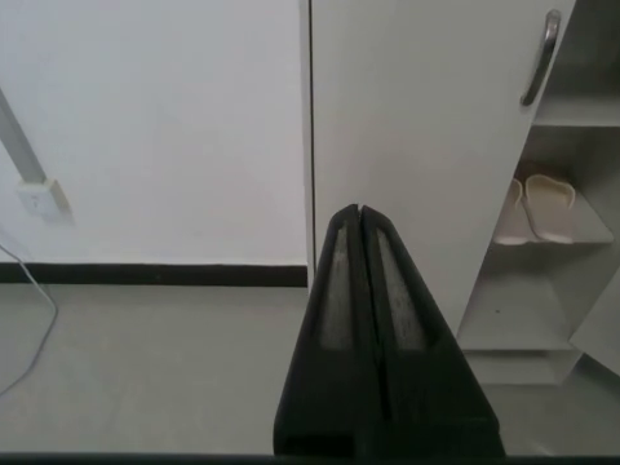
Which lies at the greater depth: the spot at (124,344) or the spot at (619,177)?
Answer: the spot at (124,344)
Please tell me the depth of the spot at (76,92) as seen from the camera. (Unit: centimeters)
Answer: 68.7 cm
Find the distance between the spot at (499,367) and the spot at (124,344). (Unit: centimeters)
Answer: 73.4 cm
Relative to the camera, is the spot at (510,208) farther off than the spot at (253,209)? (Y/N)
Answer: N
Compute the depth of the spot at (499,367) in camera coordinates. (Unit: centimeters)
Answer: 79.2 cm
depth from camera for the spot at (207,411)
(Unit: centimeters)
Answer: 75.5 cm
